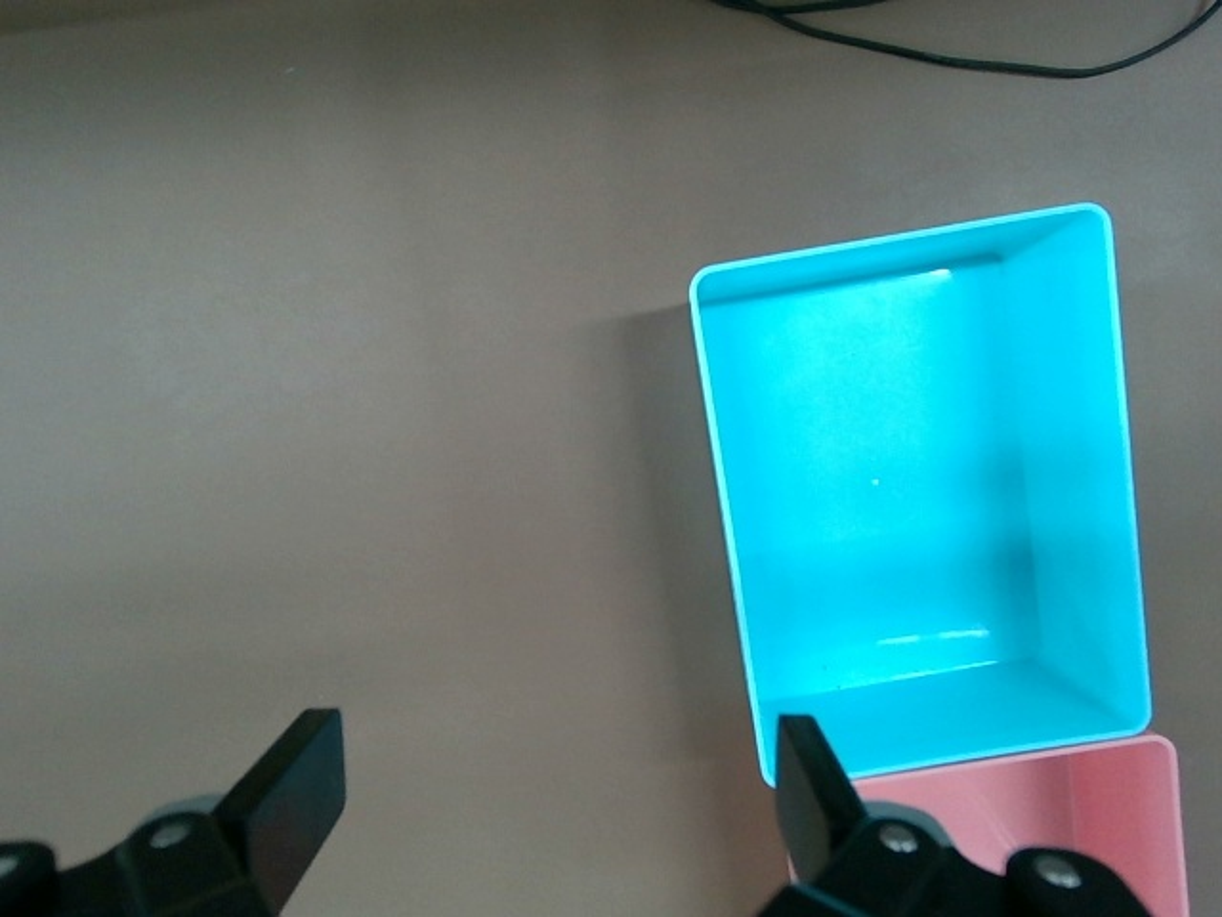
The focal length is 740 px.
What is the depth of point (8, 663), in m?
0.549
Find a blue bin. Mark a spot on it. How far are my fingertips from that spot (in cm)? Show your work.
Where the fingertips would meet: pixel (566, 730), depth ≈ 16.4 cm
Blue bin: pixel (913, 390), depth ≈ 52.4 cm
Ahead = object depth − fingertip depth = 52.4 − 16.4 = 36.0 cm
Right of the fingertips ≈ 22.3 cm
Down from the fingertips ≈ -11.0 cm
Distance = √(ahead² + right² + down²) = √(36.0² + 22.3² + (-11.0)²) = 43.8 cm
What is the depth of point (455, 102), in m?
0.502
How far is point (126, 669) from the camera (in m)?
0.549
